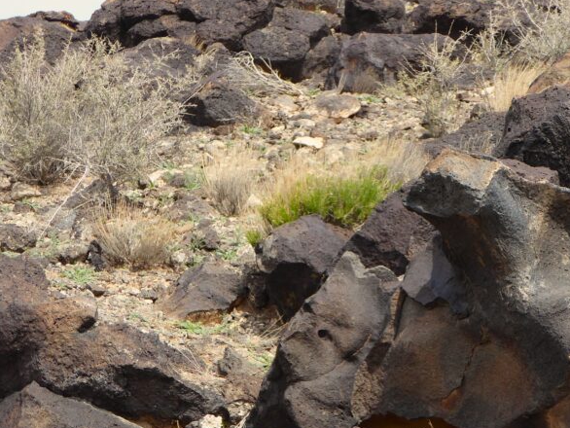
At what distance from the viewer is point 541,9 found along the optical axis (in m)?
12.5

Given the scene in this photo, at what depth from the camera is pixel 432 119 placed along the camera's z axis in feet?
32.4

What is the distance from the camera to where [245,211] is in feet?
25.5

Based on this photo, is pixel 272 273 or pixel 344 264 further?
pixel 272 273

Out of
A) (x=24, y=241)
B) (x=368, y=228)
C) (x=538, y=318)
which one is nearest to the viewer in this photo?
(x=538, y=318)

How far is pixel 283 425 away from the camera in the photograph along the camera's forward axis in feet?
14.2

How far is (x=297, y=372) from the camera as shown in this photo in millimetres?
4346

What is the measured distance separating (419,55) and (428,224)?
684 cm

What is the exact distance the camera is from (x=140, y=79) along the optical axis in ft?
34.1

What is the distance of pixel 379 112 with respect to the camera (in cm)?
1072

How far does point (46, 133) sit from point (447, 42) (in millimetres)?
5176

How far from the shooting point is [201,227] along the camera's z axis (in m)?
7.48

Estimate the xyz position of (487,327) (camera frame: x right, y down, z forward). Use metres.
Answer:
(0.79, 0.44, 3.71)

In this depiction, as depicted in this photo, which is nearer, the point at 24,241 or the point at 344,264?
the point at 344,264

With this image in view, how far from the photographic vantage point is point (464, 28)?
1299 cm

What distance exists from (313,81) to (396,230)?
760 centimetres

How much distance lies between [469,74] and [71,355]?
7.74m

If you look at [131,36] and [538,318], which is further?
[131,36]

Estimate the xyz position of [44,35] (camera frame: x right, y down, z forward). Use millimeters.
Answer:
(-3228, -2396, 13139)

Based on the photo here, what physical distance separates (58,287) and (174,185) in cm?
268

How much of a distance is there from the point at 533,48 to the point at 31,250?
638 centimetres

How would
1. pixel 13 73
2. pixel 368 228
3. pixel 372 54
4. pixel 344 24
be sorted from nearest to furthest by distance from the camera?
pixel 368 228
pixel 13 73
pixel 372 54
pixel 344 24

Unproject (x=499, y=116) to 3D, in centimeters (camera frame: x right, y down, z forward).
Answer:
(161, -73, 720)
